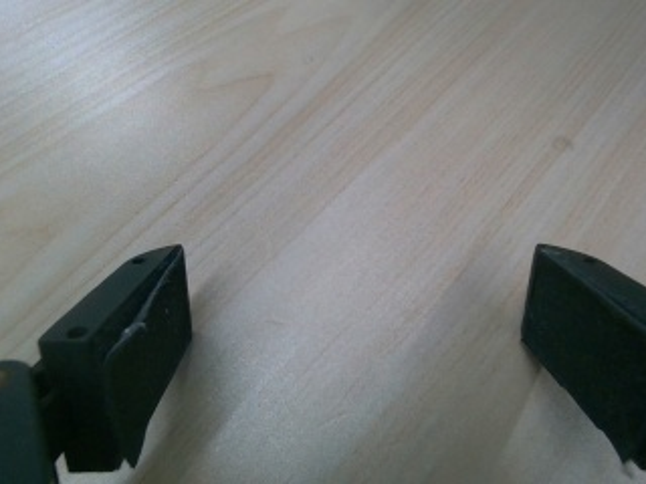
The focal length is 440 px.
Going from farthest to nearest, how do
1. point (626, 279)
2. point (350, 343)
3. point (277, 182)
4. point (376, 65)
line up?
point (376, 65), point (277, 182), point (350, 343), point (626, 279)

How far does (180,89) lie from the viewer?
14.4 centimetres

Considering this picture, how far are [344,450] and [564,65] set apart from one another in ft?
0.471

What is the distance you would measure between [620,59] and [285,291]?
142 millimetres

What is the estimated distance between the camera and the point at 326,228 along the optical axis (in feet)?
0.394

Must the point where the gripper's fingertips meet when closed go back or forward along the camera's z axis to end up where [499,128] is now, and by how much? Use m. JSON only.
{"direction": "forward", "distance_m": 0.024}

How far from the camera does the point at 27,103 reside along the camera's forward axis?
0.141 metres

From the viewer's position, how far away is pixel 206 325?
107 mm

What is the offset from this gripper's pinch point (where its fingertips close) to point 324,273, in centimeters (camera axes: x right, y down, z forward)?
(-0.7, 0.1, 0.0)

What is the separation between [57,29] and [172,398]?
14.4 cm

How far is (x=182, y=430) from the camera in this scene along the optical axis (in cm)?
9.6

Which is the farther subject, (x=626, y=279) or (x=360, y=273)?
(x=360, y=273)

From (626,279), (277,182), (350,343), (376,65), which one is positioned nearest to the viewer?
(626,279)

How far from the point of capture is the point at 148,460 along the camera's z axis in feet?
0.306

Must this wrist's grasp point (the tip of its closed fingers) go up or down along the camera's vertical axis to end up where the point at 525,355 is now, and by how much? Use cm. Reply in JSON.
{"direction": "down", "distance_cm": 2.0}

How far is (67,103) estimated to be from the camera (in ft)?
0.462

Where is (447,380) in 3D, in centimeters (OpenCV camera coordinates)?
(2.9, 3.2, 10.2)

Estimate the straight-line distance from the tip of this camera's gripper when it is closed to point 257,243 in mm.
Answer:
27

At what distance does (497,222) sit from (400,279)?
0.108 feet

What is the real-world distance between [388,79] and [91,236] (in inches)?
4.11

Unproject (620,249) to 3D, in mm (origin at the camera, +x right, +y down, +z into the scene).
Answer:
(80, 2, 118)

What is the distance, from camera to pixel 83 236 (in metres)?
0.118

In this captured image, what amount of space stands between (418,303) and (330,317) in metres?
0.023

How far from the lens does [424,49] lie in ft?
0.506

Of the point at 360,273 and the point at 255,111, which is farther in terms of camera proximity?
the point at 255,111

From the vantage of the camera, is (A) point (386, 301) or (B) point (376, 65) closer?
(A) point (386, 301)

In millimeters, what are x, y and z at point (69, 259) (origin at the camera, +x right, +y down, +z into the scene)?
(-68, 5, 115)
